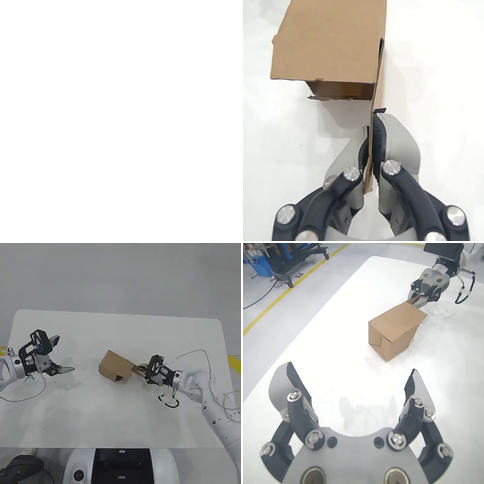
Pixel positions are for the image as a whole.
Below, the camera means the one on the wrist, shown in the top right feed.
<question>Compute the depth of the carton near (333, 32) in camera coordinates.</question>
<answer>Depth: 12.3 cm.</answer>
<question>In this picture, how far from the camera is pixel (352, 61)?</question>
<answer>About 11.3 cm.</answer>
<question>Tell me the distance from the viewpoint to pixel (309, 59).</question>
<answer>11.6 cm.</answer>
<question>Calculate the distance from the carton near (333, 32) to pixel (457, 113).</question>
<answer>Roughly 14.8 cm in a straight line.</answer>
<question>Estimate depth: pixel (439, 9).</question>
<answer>24.3 cm, roughly.</answer>
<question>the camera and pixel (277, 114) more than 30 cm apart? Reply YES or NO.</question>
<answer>NO</answer>
